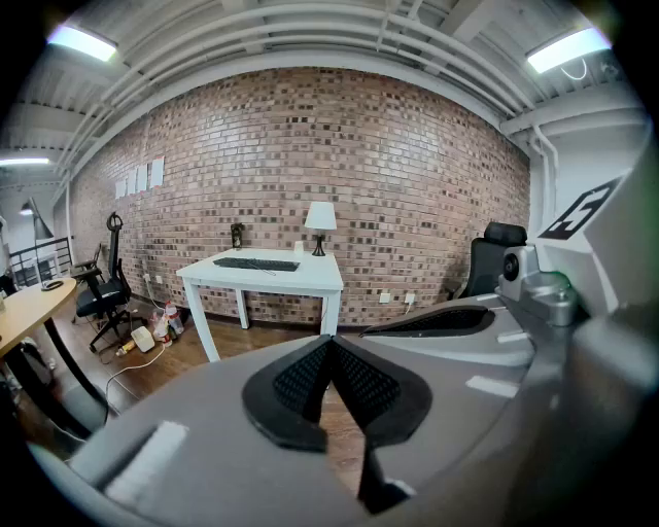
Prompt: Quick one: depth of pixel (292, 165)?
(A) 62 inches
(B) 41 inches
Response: (B)

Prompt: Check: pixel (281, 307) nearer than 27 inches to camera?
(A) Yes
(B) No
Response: (B)

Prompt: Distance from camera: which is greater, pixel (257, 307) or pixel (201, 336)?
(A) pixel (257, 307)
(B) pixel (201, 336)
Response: (A)

